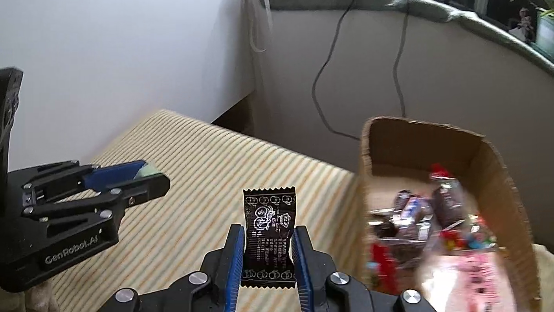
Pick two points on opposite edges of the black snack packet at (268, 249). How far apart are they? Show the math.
Physical size ≈ 5.0 cm
Edges: (268, 287), (269, 188)
Apparent size = √((269 − 268)² + (287 − 188)²) = 99 px
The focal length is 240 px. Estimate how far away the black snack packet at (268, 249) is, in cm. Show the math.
Distance = focal length × physical size / apparent size = 240 × 5.0 / 99 = 12.1 cm
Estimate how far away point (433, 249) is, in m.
0.134
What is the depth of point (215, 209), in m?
0.246
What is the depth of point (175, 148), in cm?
31.9
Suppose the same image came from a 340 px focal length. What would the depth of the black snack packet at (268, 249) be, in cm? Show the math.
Distance = focal length × physical size / apparent size = 340 × 5.0 / 99 = 17.2 cm
